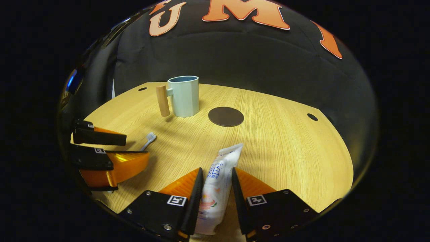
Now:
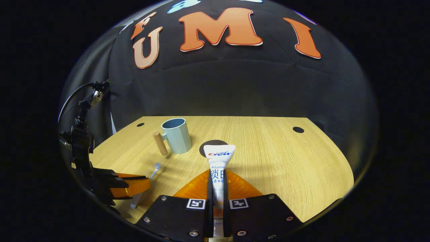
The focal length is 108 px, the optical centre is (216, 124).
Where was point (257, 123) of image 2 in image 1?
[272, 101]
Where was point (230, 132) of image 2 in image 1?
[244, 103]
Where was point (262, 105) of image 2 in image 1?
[279, 84]
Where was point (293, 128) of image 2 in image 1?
[308, 114]
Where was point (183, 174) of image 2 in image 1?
[187, 140]
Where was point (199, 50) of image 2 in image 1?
[222, 21]
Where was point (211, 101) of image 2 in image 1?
[226, 71]
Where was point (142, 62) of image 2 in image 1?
[157, 30]
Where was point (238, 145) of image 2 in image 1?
[254, 117]
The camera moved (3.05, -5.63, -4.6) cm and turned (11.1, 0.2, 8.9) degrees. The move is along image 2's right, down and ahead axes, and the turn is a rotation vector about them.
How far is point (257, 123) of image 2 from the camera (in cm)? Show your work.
In image 1: (272, 101)
Lens distortion: too large to triangulate
Depth by eye ≈ 44.1 cm
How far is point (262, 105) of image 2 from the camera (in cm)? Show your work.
In image 1: (279, 84)
Lens distortion: too large to triangulate
Depth by eye ≈ 46.1 cm
